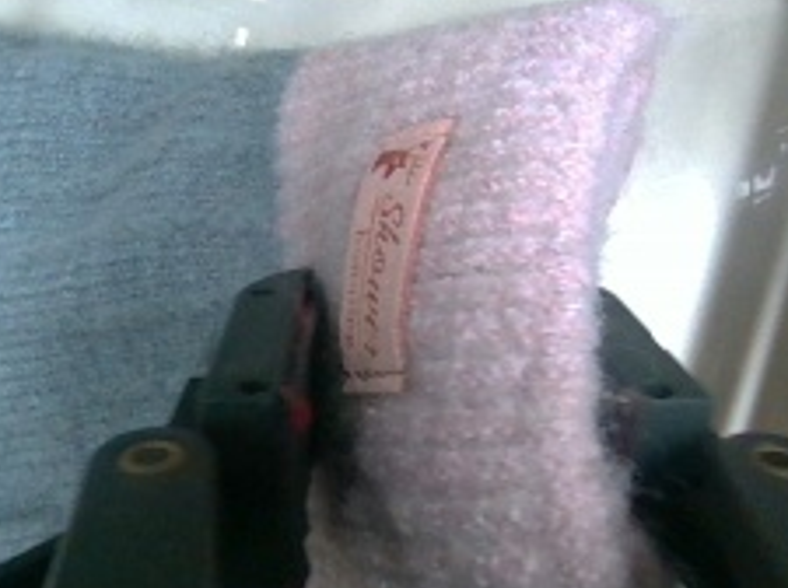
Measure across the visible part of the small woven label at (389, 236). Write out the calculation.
True span: about 3.2 cm
Endpoints: (360, 395), (410, 130)
Span in the image = sqrt((410 - 360)^2 + (395 - 130)^2) = 270 px
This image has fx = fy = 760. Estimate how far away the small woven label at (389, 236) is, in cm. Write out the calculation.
Depth = focal length * true span / span in the image = 760 * 3.2 / 270 = 9.0 cm
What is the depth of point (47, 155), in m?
0.132
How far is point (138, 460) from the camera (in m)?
0.071
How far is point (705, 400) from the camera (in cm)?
7.5
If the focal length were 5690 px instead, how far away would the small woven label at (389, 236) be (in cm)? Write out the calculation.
Depth = focal length * true span / span in the image = 5690 * 3.2 / 270 = 67.4 cm
